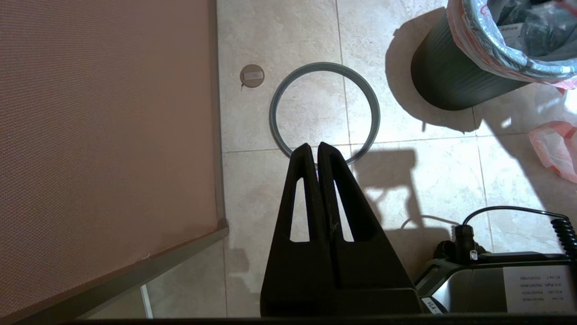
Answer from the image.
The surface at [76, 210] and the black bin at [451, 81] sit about 63 centimeters from each other.
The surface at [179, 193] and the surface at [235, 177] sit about 25 centimeters from each other.
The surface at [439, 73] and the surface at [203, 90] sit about 47 centimeters from each other.
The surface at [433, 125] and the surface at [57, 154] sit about 71 centimeters from each other.
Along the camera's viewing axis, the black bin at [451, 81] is 57 centimeters out.
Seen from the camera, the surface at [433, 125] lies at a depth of 70 centimeters.
